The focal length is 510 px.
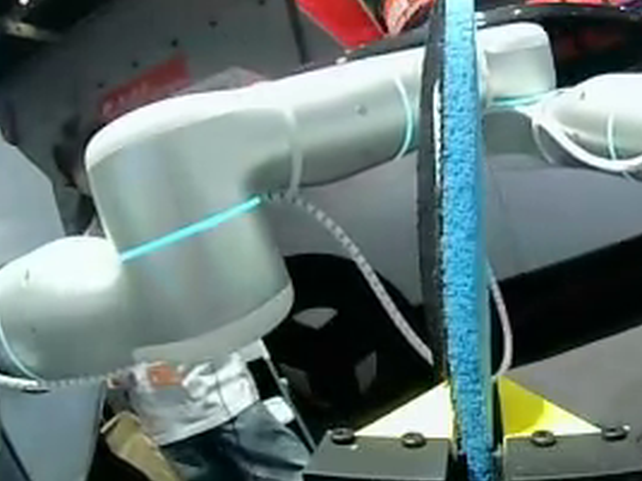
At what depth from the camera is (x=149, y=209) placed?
0.35m

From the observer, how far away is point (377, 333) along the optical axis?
9.068ft

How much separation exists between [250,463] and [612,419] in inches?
44.15

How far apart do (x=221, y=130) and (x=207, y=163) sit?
0.087 feet

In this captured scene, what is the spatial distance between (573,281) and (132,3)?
7100 millimetres

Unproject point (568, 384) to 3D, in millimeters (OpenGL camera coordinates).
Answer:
(419, -262, -789)

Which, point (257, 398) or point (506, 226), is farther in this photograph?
point (506, 226)

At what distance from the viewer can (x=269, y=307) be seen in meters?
0.38

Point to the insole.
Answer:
(461, 245)

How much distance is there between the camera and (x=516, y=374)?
3.023 feet

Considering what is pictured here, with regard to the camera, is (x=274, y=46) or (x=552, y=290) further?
(x=274, y=46)

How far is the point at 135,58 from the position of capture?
6.88 meters

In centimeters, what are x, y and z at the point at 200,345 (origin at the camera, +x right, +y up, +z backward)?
(-9.2, -7.6, -36.3)

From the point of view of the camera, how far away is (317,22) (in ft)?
22.54

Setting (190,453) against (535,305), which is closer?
(190,453)

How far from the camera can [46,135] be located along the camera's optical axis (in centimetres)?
732.1

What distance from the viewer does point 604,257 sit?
7.859 feet
